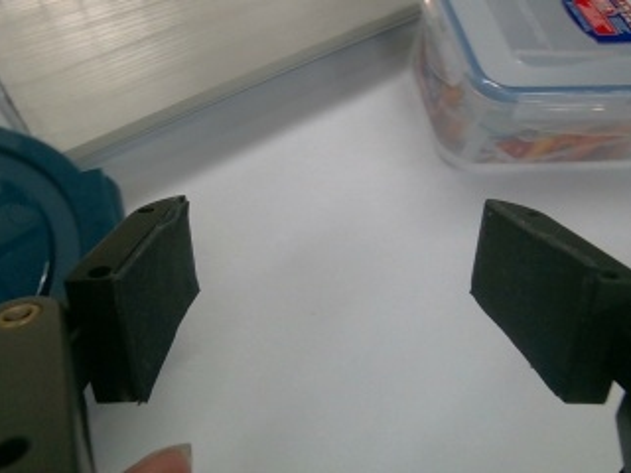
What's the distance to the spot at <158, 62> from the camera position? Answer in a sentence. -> In camera coordinates, the spot at <158, 62> has a depth of 279 millimetres.
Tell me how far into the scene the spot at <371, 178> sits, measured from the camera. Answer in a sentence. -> The spot at <371, 178> appears at a camera distance of 267 millimetres.
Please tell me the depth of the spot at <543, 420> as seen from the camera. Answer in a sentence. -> The spot at <543, 420> has a depth from the camera of 203 millimetres.
